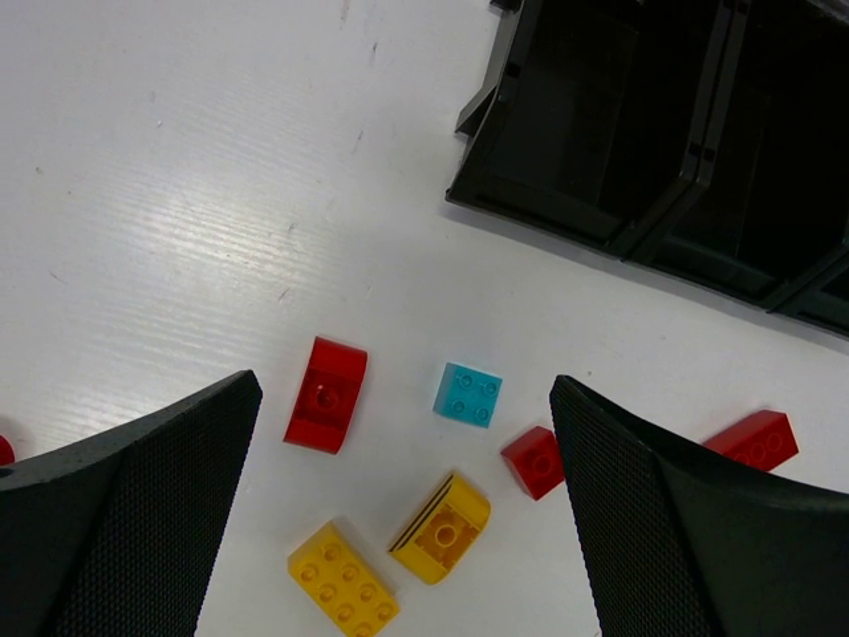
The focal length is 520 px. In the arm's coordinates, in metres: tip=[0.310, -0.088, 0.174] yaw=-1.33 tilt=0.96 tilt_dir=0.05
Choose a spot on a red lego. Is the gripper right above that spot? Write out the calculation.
Red lego: pixel (325, 404)
Spot straight below the gripper: (346, 367)
Offset right in the picture ≈ -0.011 m
Offset up in the picture ≈ -0.020 m
Picture right, in the arm's axes = (cos(yaw), sin(yaw)) = (cos(-1.33), sin(-1.33)) = (0.238, -0.971)
Picture up, in the arm's axes = (-sin(yaw), cos(yaw)) = (0.971, 0.238)
Move = offset right * picture right + offset up * picture up = -0.011 * (0.238, -0.971) + (-0.020) * (0.971, 0.238) = (-0.022, 0.006) m
Target = tip + move = (0.310, -0.088) + (-0.022, 0.006) = (0.288, -0.082) m
Length of the move = sqrt((-0.022)^2 + 0.006^2) = 0.023 m
Lined up (within 0.02 m)? 0.023 >= 0.02, so no
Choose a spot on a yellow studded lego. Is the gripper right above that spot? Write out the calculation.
Yellow studded lego: pixel (328, 569)
Spot straight below the gripper: (346, 367)
Offset right in the picture ≈ -0.008 m
Offset up in the picture ≈ -0.113 m
Picture right, in the arm's axes = (cos(yaw), sin(yaw)) = (cos(-1.33), sin(-1.33)) = (0.238, -0.971)
Picture up, in the arm's axes = (-sin(yaw), cos(yaw)) = (0.971, 0.238)
Move = offset right * picture right + offset up * picture up = -0.008 * (0.238, -0.971) + (-0.113) * (0.971, 0.238) = (-0.112, -0.019) m
Target = tip + move = (0.310, -0.088) + (-0.112, -0.019) = (0.198, -0.107) m
Length of the move = sqrt((-0.112)^2 + (-0.019)^2) = 0.114 m
Lined up (within 0.02 m)? 0.114 >= 0.02, so no
